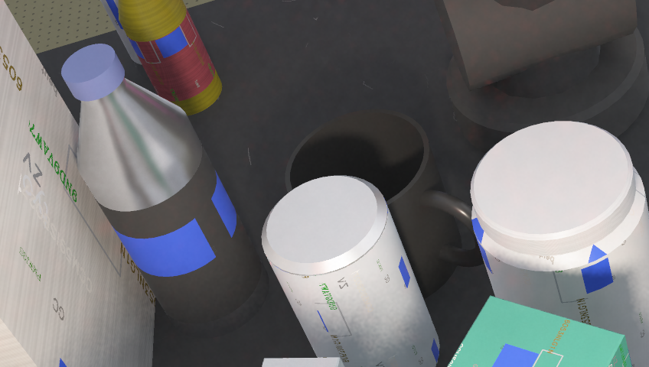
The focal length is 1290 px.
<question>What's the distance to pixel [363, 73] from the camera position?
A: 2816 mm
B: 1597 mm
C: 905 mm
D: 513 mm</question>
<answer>C: 905 mm</answer>
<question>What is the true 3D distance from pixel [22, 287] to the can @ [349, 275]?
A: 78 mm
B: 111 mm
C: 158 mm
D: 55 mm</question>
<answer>C: 158 mm</answer>
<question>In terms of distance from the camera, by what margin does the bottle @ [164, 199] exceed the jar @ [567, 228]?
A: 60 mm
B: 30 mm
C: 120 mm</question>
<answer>C: 120 mm</answer>
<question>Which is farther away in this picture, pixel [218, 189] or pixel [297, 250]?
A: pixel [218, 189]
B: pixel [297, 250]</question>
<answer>A: pixel [218, 189]</answer>
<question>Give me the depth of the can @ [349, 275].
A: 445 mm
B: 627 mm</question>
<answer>B: 627 mm</answer>
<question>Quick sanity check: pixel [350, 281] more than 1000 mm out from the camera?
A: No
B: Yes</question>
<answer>A: No</answer>
